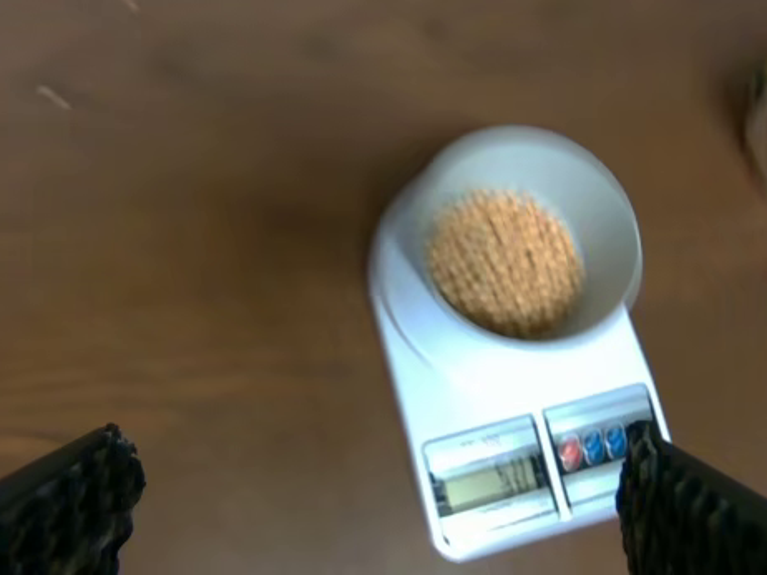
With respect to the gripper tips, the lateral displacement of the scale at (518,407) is 78 mm to the right.
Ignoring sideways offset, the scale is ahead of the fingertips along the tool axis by 175 mm.
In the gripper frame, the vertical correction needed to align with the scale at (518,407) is 133 mm down.
